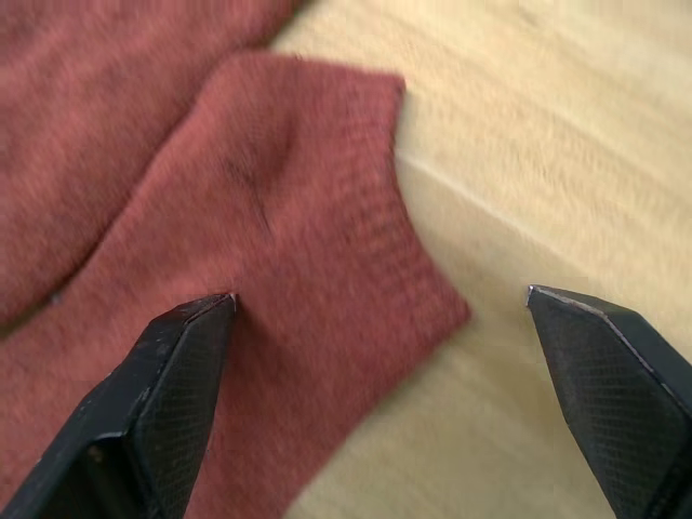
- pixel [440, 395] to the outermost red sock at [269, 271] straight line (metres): 0.051
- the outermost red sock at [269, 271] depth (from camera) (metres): 0.102
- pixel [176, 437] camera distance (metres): 0.069
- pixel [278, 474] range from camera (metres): 0.098
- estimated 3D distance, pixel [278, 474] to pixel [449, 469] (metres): 0.041
